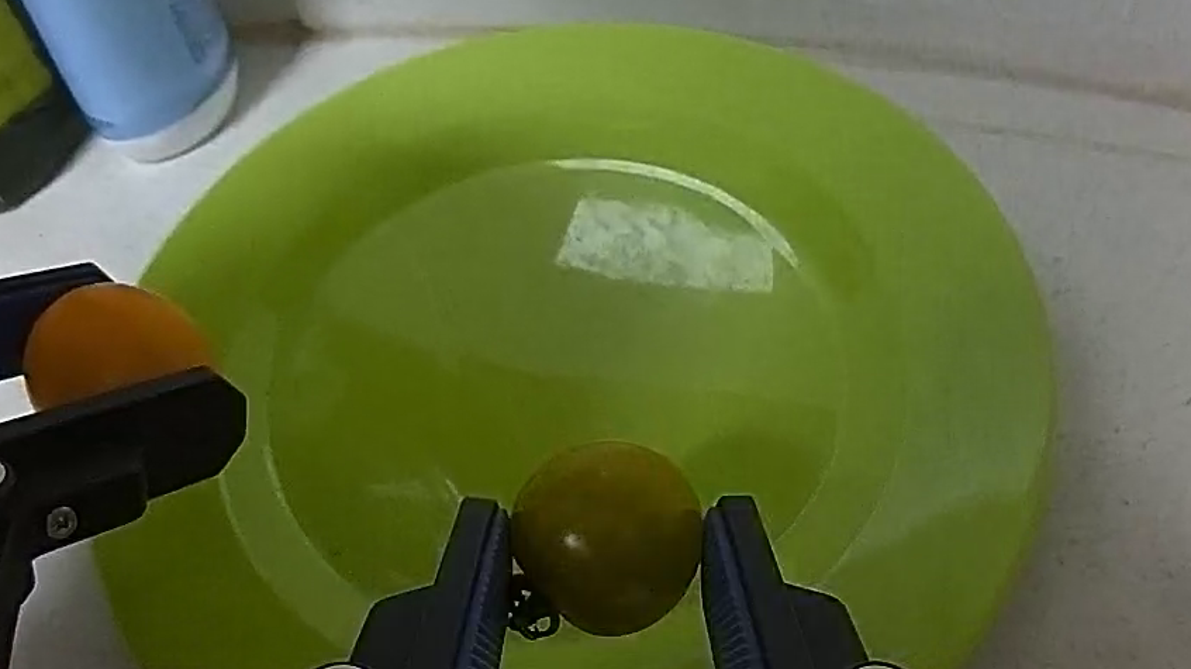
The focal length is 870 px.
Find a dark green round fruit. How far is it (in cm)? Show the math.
Location: (604, 517)
Opposite edges: (542, 464), (679, 600)
Apparent size = √((679 − 542)² + (600 − 464)²) = 193 px
Actual size ≈ 2.8 cm
Distance from the camera = focal length × actual size ÷ apparent size = 870 × 2.8 ÷ 193 = 12.6 cm
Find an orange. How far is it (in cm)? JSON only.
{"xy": [96, 340], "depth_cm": 12.8}
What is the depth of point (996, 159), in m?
0.235
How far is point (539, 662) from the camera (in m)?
0.152
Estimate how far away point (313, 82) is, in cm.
29.6
